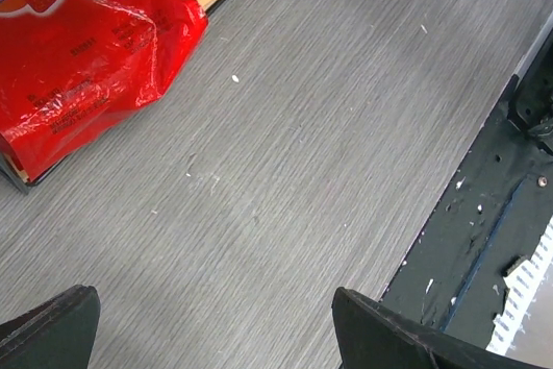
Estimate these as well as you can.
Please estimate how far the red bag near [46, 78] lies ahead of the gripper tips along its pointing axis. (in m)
0.10m.
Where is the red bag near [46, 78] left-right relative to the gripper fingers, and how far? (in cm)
8cm to the left.
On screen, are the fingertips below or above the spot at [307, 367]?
Above.
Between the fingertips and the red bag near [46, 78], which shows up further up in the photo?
The red bag near [46, 78].
